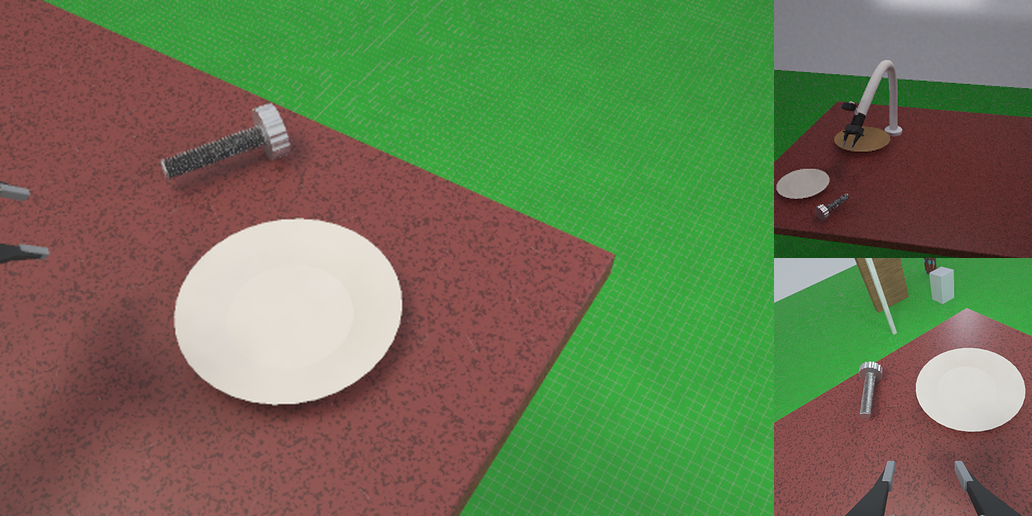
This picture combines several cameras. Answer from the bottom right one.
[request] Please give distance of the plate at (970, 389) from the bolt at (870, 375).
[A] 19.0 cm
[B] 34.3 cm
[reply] [A]
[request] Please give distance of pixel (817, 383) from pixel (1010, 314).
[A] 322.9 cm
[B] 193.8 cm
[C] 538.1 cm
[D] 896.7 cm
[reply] [B]
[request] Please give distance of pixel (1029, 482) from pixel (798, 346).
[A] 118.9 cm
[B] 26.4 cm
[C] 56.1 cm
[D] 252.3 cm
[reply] [D]
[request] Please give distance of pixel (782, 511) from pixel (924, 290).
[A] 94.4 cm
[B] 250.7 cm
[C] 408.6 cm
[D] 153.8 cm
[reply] [B]
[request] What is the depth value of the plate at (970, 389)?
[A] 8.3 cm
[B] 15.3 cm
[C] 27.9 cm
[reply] [C]
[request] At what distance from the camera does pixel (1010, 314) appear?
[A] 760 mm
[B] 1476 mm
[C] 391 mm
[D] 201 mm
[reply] [B]
